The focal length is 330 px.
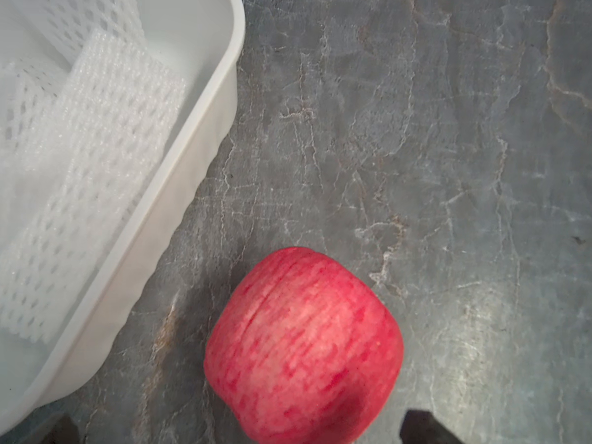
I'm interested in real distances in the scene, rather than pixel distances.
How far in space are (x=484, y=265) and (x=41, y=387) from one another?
0.724 ft

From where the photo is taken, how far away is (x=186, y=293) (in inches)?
7.28

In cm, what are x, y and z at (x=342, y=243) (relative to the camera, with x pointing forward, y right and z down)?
(20.2, 2.5, 1.2)

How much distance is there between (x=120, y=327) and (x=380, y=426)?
0.14 m

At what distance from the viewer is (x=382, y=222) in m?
0.21

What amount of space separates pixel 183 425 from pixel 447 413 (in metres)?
0.13

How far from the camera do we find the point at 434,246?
20.5 cm

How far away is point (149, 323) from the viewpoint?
178 millimetres

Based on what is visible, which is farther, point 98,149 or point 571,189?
point 571,189

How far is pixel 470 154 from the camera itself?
226mm

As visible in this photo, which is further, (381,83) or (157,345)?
(381,83)

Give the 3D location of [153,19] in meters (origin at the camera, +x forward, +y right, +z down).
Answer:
(0.214, -0.096, -0.126)

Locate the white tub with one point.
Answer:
(208, 124)

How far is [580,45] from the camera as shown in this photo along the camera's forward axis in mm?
257

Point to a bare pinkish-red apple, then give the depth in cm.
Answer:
(303, 356), 11.2 cm

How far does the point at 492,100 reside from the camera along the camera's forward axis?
0.24 m

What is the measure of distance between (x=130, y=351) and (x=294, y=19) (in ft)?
0.79

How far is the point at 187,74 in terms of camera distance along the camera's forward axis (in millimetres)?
230

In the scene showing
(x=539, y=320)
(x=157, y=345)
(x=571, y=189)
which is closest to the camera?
(x=157, y=345)
